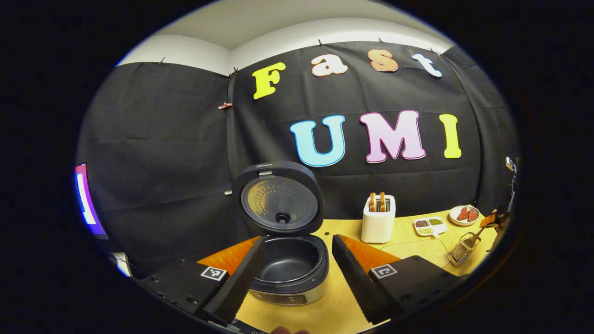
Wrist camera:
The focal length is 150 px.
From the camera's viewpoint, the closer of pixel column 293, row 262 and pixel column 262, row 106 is pixel column 293, row 262.
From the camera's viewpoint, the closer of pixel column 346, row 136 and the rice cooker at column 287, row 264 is the rice cooker at column 287, row 264.
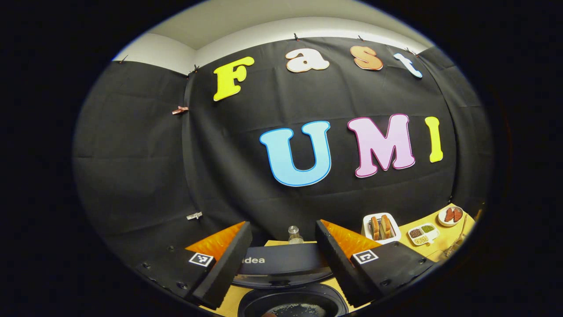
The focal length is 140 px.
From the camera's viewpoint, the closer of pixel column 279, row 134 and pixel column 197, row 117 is pixel column 279, row 134.
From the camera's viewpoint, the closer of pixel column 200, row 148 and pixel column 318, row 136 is pixel column 318, row 136.
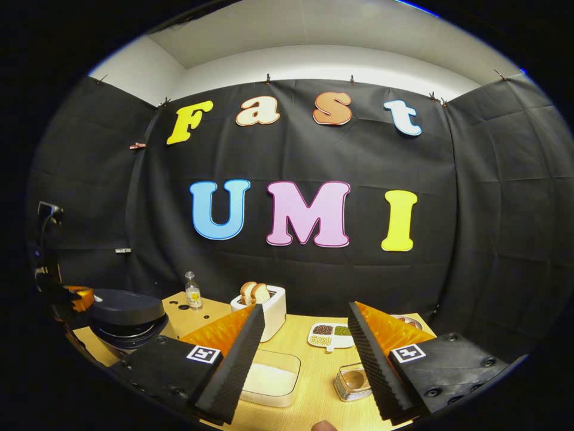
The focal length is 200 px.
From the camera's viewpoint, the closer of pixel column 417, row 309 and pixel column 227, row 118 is pixel column 417, row 309.
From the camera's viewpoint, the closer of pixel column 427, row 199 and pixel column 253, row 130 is pixel column 427, row 199.
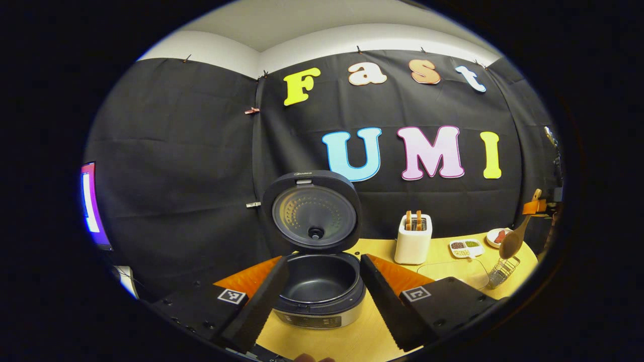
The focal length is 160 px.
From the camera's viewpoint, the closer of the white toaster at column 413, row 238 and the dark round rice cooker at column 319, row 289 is the dark round rice cooker.
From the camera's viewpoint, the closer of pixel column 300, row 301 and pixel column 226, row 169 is pixel column 300, row 301.
